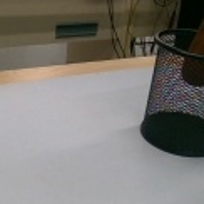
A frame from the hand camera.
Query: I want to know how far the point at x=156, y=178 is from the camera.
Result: ~31.2 centimetres
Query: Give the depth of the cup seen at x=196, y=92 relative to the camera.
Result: ~32.3 centimetres
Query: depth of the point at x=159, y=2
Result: ~181.9 centimetres
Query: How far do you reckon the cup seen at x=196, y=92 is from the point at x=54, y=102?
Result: ~16.9 centimetres
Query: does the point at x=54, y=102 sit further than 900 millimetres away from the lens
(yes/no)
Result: no
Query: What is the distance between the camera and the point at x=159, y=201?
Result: ~28.4 centimetres
